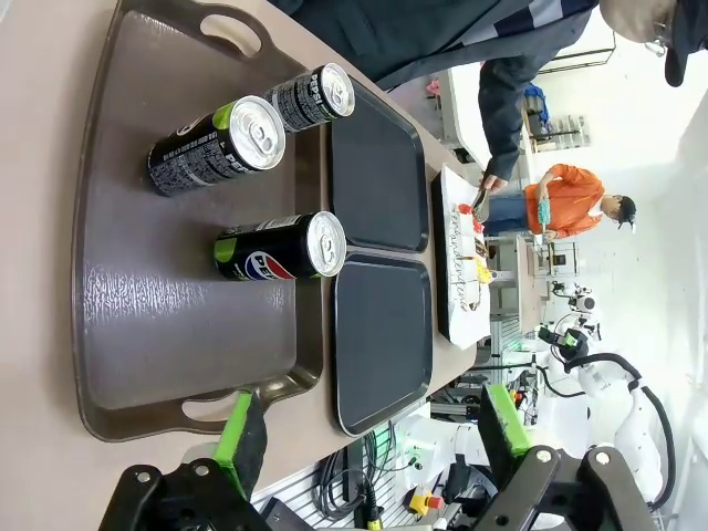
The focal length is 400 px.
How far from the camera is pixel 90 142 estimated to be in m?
0.24

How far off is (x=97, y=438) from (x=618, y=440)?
3.792ft

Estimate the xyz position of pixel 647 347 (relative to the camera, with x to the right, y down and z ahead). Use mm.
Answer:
(2932, 631, 3343)

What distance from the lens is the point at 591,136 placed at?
3.58m

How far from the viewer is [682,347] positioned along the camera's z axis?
10.244ft

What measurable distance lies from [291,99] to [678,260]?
4.31m

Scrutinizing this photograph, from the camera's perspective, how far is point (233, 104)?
23.1 cm

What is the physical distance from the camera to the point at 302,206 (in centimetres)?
46.3

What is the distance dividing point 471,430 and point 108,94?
1.06 meters

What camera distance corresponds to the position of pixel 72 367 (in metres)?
0.23

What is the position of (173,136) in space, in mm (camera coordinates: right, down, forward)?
(-145, -115, 268)

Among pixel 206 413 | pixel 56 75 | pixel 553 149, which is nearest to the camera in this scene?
pixel 56 75

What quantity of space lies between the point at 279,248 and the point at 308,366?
0.645 feet

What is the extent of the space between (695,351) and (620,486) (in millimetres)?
4484

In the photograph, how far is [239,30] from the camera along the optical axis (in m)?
0.37

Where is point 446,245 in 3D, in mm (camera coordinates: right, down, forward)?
(184, -90, 856)

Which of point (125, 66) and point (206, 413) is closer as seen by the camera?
point (125, 66)

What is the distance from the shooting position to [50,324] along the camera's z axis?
0.22 m

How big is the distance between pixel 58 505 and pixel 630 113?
4776mm

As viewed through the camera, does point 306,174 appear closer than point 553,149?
Yes

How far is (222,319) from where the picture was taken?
365 mm

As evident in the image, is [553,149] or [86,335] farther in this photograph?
[553,149]

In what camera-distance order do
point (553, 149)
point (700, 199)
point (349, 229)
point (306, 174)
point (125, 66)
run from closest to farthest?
point (125, 66) → point (306, 174) → point (349, 229) → point (700, 199) → point (553, 149)
